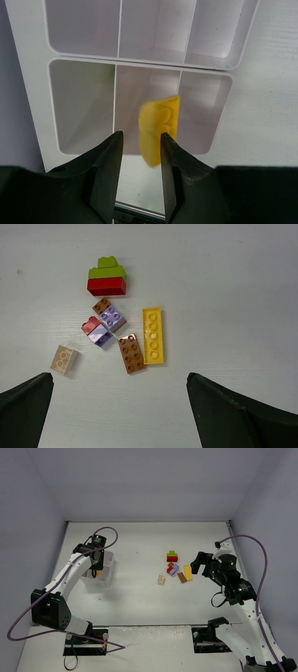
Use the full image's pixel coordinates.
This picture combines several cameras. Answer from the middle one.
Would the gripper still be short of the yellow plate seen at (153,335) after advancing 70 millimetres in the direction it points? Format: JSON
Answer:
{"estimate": true}
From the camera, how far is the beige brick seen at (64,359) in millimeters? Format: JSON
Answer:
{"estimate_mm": 393}
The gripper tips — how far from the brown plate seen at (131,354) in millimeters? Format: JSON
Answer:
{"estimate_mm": 227}
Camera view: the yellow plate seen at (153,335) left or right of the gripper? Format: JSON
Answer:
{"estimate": "right"}
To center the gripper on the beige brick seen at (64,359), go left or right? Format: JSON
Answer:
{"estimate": "left"}
